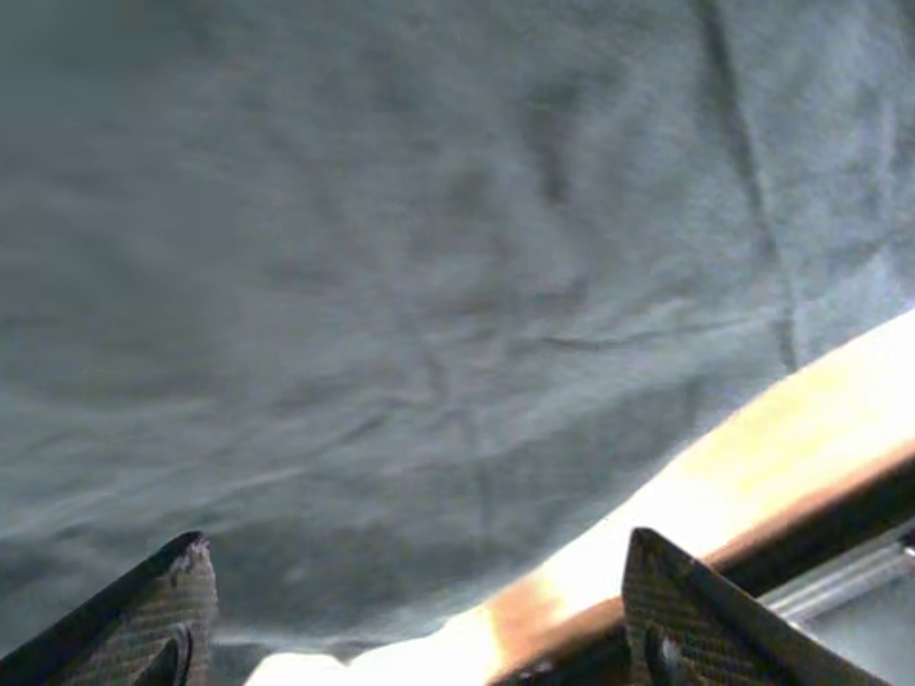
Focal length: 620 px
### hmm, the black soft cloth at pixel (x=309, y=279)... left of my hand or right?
left

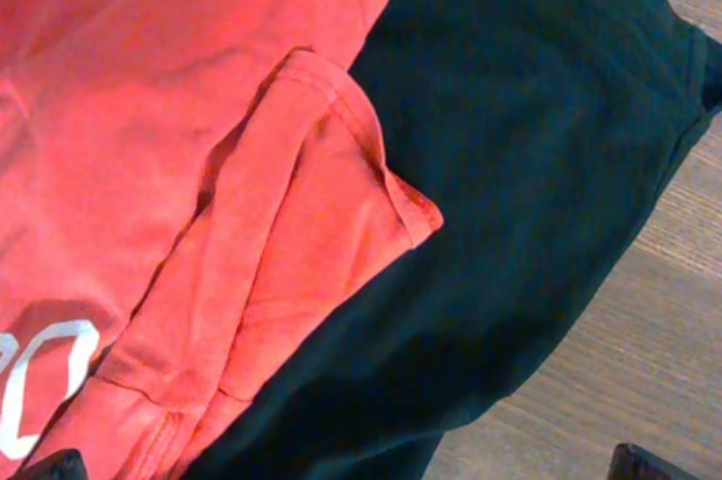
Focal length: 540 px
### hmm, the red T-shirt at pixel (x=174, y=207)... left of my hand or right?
left

